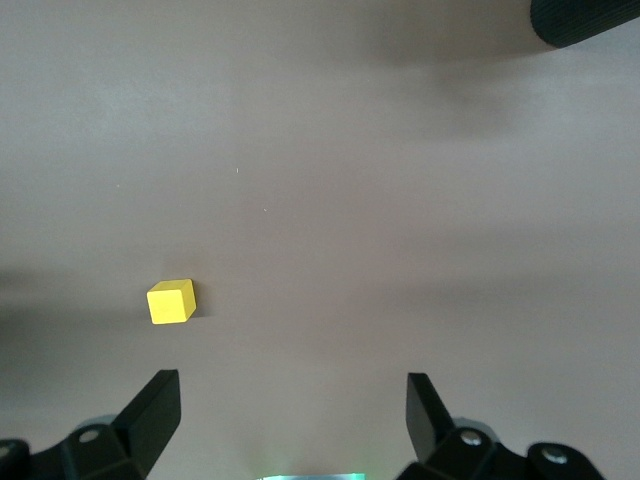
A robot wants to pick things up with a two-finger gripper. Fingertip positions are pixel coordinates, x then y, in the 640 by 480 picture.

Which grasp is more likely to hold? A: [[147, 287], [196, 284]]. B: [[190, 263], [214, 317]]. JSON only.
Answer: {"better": "A", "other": "misses"}

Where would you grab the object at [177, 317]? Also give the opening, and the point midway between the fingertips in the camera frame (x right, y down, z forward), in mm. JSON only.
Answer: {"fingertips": [[169, 271], [176, 326]], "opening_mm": 86, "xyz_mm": [-219, 85, 567]}

